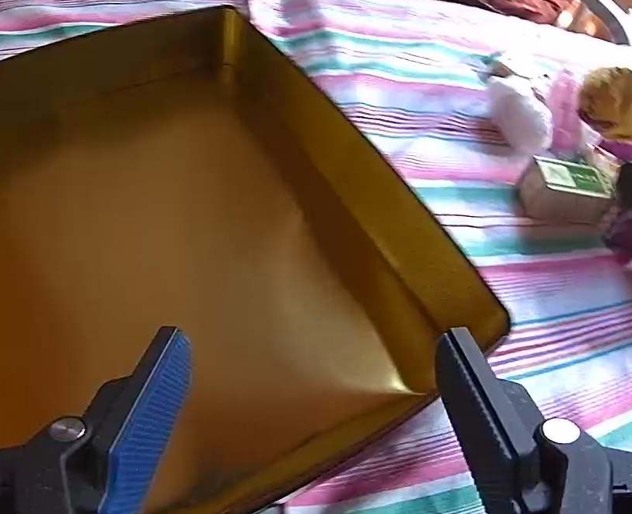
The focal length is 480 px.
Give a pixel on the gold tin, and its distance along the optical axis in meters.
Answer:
(136, 255), 0.237 meters

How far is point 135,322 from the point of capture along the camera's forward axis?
21.6cm

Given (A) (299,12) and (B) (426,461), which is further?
(A) (299,12)

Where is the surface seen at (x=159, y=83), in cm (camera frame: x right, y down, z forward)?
(-11.2, -12.2, 31.1)

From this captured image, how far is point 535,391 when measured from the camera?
0.744 feet

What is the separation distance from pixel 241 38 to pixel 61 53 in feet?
0.40

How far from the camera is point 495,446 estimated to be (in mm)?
83

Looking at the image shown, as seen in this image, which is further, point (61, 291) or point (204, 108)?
point (204, 108)

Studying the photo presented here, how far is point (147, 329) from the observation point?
216 mm

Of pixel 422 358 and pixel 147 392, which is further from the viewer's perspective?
pixel 422 358

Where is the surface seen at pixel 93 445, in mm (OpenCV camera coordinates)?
(-39, 34, 74)

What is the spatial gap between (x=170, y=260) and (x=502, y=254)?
0.19 metres

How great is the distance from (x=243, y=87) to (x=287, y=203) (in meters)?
0.10

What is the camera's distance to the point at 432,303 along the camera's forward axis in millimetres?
233

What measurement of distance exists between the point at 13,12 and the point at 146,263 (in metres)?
0.33

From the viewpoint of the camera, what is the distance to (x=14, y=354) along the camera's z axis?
0.20 meters

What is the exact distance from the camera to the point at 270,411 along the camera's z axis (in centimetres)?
20.6

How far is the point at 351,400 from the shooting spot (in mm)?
215
